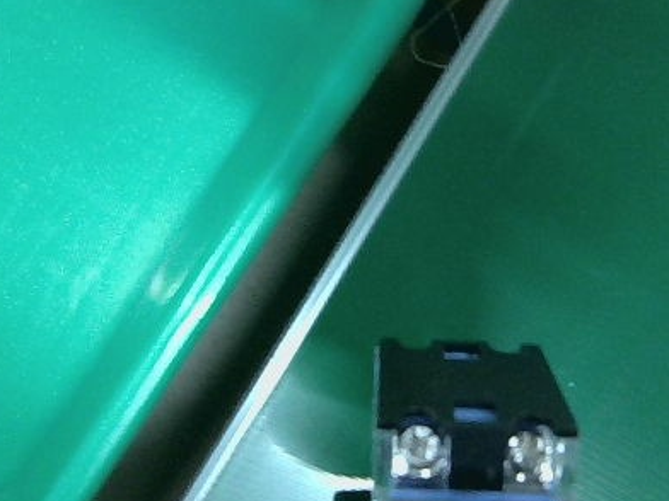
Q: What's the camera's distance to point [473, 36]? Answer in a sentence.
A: It's about 17.7 cm away.
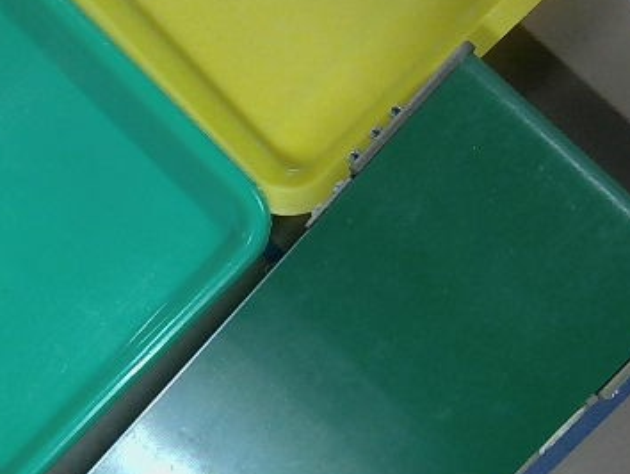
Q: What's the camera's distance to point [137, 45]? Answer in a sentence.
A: It's about 43.8 cm away.
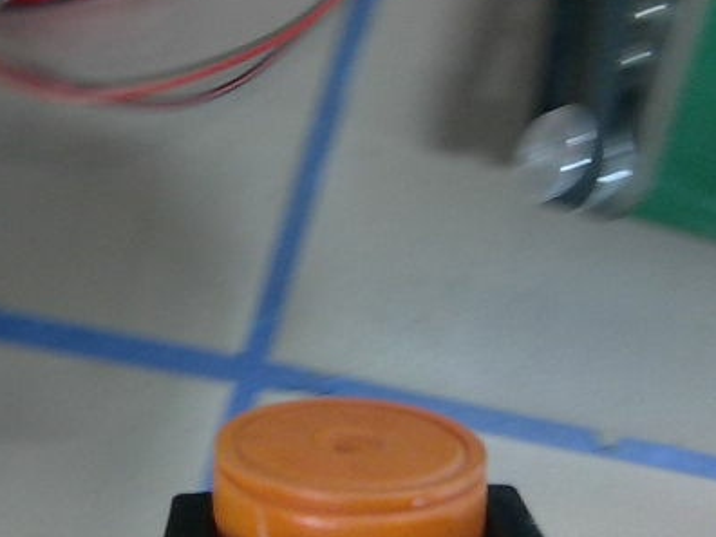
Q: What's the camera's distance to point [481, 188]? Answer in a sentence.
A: It's about 31.1 cm away.
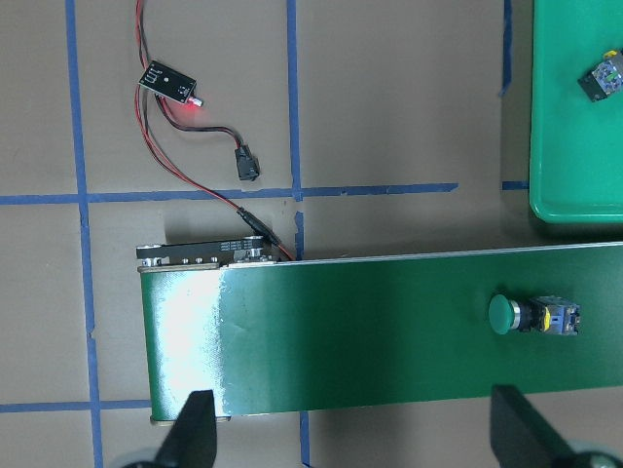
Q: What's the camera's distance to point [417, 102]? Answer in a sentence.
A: It's about 51.3 cm away.
